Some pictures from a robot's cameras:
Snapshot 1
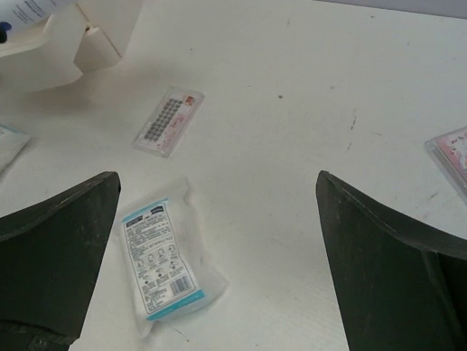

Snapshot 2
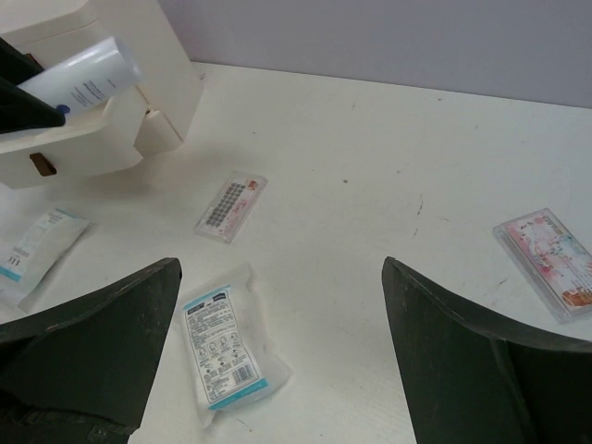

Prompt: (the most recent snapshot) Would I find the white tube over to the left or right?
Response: left

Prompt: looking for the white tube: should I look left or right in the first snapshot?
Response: left

